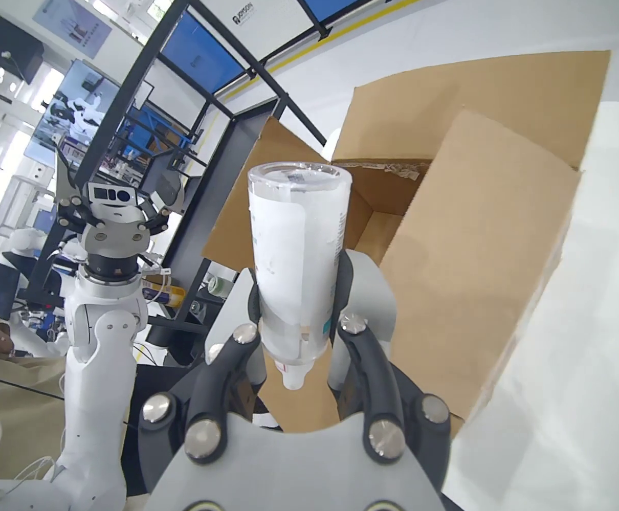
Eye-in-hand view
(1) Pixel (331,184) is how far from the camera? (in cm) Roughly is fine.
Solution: It's roughly 9 centimeters from the lens.
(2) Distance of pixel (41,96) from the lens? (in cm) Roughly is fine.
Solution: That's 263 centimeters.
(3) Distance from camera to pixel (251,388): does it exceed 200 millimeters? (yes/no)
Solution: no
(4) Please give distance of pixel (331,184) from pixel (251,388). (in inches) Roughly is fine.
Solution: It's about 3 inches.
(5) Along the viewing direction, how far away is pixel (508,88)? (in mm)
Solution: I'd estimate 246 millimeters.
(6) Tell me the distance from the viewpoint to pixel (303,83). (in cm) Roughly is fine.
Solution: It's about 233 centimeters away.
